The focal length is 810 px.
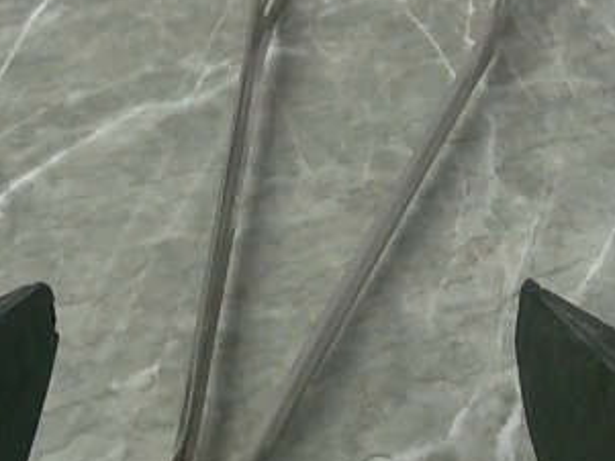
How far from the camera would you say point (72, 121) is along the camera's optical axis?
0.35m

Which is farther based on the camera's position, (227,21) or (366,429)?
(227,21)

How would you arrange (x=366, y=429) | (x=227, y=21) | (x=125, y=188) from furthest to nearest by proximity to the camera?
1. (x=227, y=21)
2. (x=125, y=188)
3. (x=366, y=429)

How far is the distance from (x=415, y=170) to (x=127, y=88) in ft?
0.47

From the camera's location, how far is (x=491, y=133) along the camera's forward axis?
32.1 cm

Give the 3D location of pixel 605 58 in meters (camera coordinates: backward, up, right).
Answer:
(-0.339, 0.074, 0.127)

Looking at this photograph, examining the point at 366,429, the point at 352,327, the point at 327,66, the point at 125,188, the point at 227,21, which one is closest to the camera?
the point at 366,429

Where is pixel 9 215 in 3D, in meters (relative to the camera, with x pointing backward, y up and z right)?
(-0.322, 0.006, -0.120)

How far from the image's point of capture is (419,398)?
262 mm

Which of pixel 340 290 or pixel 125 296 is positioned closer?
pixel 340 290

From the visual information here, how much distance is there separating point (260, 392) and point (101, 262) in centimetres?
8.4

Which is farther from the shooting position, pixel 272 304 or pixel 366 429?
pixel 272 304

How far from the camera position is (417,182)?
291 millimetres

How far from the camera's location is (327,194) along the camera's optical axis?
312 millimetres

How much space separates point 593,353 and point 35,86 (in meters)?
0.31

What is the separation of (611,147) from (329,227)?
0.12 metres

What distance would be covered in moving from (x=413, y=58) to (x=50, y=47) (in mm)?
170

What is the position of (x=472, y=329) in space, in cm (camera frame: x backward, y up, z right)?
(-27.4, -3.4, 5.6)

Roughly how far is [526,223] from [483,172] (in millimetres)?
28

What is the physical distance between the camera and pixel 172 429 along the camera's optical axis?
10.41 inches

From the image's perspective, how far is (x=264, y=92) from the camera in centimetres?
34.6

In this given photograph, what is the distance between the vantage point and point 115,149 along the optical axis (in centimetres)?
33.6

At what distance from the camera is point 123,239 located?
0.31 meters
